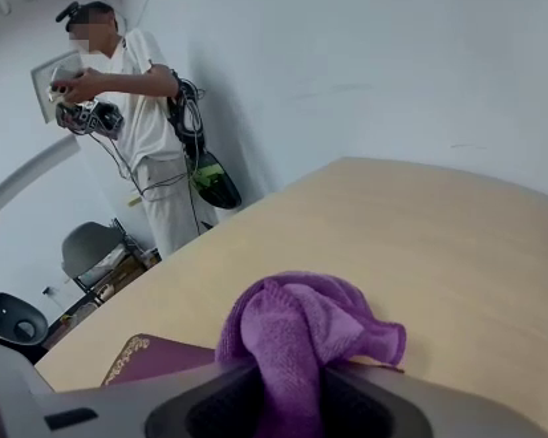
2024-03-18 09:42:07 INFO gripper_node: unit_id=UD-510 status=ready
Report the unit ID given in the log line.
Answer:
The unit ID is UD-510.
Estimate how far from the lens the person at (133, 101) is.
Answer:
~0.688 meters
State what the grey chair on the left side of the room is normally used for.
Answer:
It is normally used for sitting on.
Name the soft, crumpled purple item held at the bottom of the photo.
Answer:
It is a purple cloth.
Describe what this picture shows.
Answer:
A gripper holds a crumpled purple cloth over a light wooden table, with a maroon item partly visible beneath it, while a person in light clothes stands in the background holding some equipment near white walls and chairs.
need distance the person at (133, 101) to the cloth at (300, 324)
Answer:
~0.995 meters
